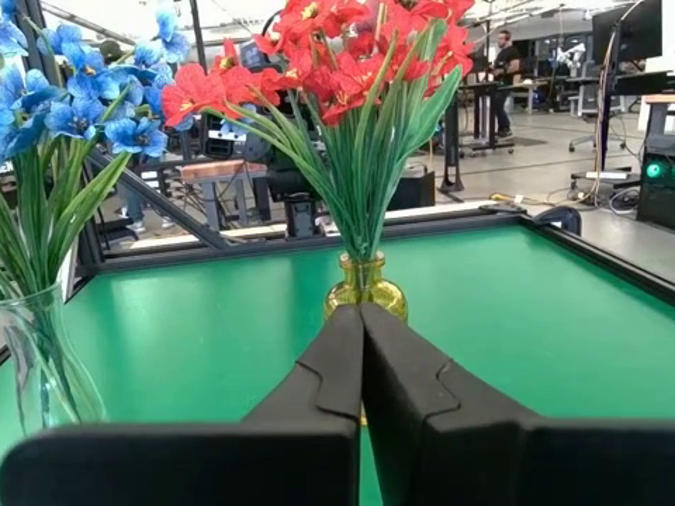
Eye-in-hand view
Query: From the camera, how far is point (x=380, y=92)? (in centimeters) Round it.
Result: 29 centimeters.
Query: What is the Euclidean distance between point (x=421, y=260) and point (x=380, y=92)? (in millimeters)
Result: 388 millimeters.
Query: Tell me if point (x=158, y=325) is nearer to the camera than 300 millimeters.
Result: Nope.
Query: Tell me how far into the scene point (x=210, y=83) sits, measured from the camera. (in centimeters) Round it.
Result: 25 centimeters.
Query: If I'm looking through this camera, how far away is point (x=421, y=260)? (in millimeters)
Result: 647 millimeters.
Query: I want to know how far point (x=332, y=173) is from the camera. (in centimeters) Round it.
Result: 30 centimeters.
